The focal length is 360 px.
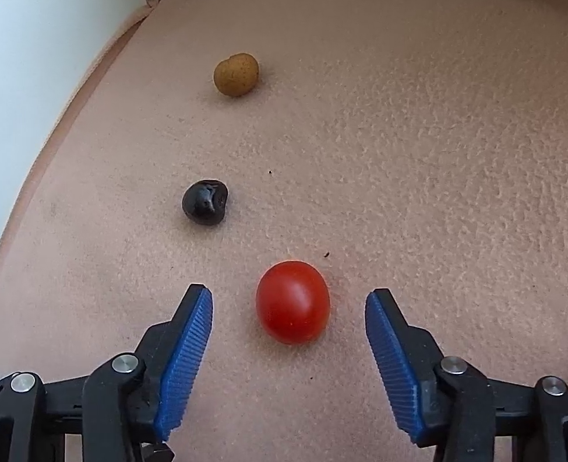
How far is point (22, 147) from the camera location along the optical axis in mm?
262

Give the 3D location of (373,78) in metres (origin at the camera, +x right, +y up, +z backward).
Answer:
(0.047, 0.079, -0.172)

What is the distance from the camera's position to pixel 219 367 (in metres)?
0.158

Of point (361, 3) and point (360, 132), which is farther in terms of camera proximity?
point (361, 3)

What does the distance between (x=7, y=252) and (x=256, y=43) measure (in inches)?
11.46

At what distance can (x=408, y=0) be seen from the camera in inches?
6.88

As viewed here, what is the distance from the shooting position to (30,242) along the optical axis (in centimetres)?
25.4

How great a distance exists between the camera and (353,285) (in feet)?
0.487

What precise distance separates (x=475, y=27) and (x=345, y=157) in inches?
4.24

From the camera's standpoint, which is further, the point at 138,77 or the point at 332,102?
the point at 138,77

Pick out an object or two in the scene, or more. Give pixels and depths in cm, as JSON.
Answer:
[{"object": "red tomato", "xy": [292, 301], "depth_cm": 13.5}]

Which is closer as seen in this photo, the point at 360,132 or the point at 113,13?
the point at 360,132

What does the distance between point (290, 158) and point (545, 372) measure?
0.506 ft

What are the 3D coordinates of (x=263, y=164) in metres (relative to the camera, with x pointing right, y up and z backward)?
(-0.011, 0.035, -0.185)

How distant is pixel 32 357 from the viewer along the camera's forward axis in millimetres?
215

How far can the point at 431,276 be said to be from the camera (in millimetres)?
136

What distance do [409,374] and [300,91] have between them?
0.523ft

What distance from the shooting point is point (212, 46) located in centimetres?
23.1
